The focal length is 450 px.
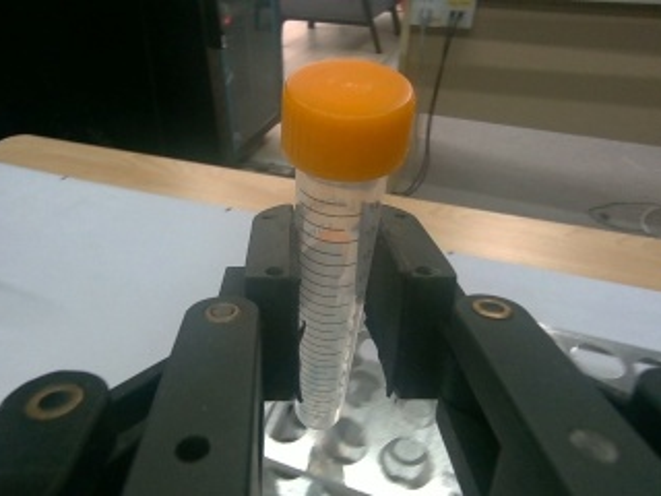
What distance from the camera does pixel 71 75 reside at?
1234mm

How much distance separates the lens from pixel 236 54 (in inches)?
61.86

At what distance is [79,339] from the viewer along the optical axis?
0.293m

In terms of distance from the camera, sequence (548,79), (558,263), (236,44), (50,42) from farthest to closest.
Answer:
(236,44), (548,79), (50,42), (558,263)

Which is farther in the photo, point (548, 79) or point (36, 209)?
point (548, 79)

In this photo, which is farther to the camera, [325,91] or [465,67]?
[465,67]

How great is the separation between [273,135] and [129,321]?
1.870 meters

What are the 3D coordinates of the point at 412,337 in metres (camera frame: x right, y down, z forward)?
(0.014, 0.016, 0.080)

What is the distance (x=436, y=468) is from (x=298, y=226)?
0.404 ft

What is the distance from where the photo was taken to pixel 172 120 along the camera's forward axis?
4.786ft

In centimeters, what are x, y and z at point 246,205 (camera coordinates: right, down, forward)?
(-8.6, -4.3, 45.7)

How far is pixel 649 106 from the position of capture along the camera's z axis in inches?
49.08

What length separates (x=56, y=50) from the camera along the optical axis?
1176 mm

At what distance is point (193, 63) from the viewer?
1375mm

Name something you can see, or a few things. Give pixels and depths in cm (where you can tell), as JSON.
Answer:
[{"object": "metal rack", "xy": [628, 368]}, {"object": "orange screw cap", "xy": [348, 116], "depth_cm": 5.9}]

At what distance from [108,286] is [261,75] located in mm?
1633

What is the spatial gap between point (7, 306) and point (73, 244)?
0.248ft

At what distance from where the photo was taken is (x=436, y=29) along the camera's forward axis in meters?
1.298
